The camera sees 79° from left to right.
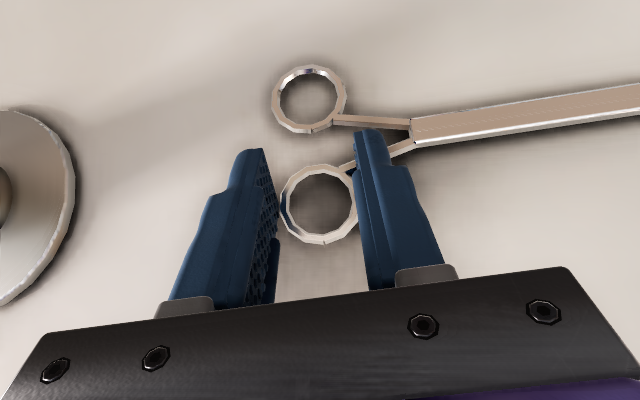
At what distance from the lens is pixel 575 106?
15.2cm

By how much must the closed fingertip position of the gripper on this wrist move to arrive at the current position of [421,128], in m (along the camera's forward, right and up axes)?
(0.004, 0.043, 0.017)

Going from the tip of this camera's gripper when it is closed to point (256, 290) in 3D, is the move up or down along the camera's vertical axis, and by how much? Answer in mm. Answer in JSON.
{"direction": "down", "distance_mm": 37}

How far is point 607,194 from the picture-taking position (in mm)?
148

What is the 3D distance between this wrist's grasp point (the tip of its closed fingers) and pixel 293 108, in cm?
3.9

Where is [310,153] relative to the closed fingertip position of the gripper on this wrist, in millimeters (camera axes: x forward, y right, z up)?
(16, -2, 9)

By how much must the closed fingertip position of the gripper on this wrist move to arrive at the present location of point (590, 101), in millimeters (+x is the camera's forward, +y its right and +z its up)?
(-2, 107, 27)

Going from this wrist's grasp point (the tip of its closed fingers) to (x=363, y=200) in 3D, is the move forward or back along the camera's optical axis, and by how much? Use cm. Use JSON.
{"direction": "back", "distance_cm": 4.6}

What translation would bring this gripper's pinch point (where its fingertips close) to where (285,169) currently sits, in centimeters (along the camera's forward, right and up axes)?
(1.6, -1.3, 0.2)

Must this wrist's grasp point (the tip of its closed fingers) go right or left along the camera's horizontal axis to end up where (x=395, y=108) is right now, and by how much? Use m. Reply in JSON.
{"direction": "right", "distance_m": 0.035}

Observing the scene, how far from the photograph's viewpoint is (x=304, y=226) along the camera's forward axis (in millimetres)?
161

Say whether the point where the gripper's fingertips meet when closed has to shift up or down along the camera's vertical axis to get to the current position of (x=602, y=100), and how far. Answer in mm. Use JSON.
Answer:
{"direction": "up", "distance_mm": 27}

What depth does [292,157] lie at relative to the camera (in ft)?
0.56

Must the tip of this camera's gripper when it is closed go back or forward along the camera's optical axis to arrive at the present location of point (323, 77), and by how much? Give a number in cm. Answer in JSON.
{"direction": "forward", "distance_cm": 2.5}

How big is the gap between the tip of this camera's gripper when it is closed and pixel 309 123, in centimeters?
3.0

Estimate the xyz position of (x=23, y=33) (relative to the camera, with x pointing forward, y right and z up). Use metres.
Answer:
(0.211, -0.160, 0.090)

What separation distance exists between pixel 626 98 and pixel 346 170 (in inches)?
4.36

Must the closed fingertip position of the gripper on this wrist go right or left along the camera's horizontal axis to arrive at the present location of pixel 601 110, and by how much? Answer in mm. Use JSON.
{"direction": "right", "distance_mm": 110}
